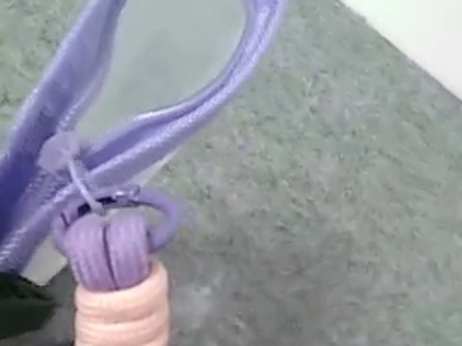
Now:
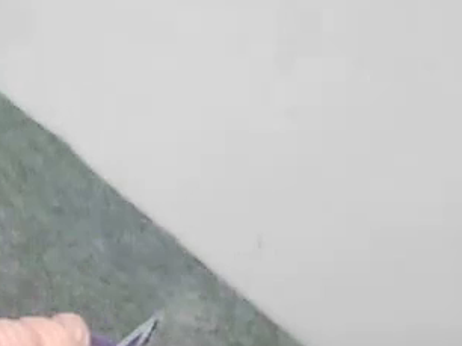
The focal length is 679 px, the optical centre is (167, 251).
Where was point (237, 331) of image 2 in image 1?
[424, 103]
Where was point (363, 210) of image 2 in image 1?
out of view
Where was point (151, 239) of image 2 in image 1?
[345, 22]
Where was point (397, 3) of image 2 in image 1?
out of view
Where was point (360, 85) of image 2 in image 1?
out of view
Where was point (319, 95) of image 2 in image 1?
out of view
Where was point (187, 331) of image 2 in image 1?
[376, 101]
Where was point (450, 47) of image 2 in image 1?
out of view
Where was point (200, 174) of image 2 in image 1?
out of view
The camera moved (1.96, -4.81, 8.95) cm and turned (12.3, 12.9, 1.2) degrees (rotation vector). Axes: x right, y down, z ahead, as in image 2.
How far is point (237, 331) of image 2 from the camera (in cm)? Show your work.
Match in image 1: (424, 103)
Lens distortion: small
Without the rotation = (424, 103) rotated by (-12.3, -12.9, -1.2) degrees = (255, 252)
Shift in y = 252 - 331 = -79 px
Pixels from centre = 252 - 251 = 1 px
Depth = (focal length * move down - pixels from centre * move ahead) / shift = (679 * (-4.81) - 1 * 8.95) / (-79) = (-3265.99 - 8.95) / (-79) = -3274.94 / (-79) = 41.5 cm
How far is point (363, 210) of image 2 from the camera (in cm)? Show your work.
Match in image 1: out of view, so can't triangulate
Depth: about 37.5 cm
